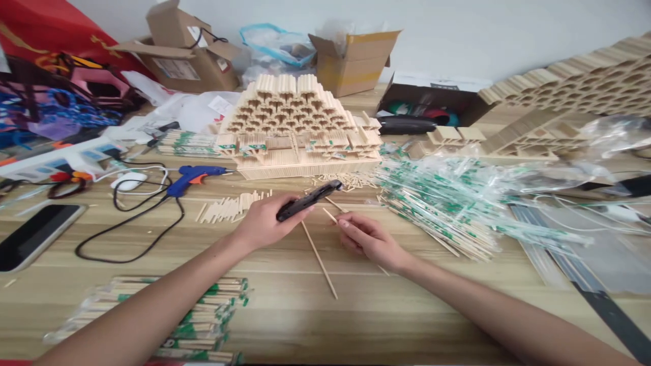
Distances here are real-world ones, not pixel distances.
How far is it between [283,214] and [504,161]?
2.211 feet

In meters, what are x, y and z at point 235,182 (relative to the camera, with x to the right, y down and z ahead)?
(-0.224, 0.003, 0.439)

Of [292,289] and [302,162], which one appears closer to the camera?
[292,289]

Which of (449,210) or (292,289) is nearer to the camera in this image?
(292,289)

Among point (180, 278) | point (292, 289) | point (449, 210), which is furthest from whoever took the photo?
point (449, 210)

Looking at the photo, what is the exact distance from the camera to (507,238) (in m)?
0.357

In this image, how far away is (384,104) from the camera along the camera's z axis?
73.8 cm

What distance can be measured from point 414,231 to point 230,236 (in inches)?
14.35

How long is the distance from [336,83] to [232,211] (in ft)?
2.845

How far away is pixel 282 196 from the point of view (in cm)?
28.5

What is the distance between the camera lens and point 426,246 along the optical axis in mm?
337

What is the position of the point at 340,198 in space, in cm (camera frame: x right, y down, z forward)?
(5.7, 5.6, 40.3)

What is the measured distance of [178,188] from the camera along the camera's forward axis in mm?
399

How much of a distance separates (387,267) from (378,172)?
30.7 cm

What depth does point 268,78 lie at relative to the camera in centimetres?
21.8

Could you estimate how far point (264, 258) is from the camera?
31.1 centimetres

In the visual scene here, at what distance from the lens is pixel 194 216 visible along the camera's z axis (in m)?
0.369

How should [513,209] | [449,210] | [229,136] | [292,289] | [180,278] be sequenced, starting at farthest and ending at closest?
[513,209]
[449,210]
[229,136]
[292,289]
[180,278]

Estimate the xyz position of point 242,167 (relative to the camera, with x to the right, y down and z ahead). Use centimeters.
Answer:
(-17.9, -4.5, 38.3)

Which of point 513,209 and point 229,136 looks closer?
point 229,136

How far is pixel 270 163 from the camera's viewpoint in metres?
0.389

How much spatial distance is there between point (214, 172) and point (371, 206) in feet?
1.408

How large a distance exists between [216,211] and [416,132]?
0.772 meters
